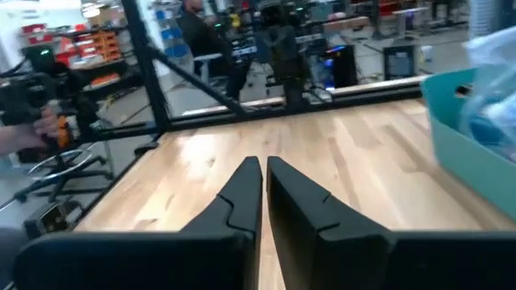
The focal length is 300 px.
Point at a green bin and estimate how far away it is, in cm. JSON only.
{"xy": [497, 178], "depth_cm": 31.2}
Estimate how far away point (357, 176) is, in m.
0.441
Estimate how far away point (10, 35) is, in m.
4.418
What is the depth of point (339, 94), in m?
0.776
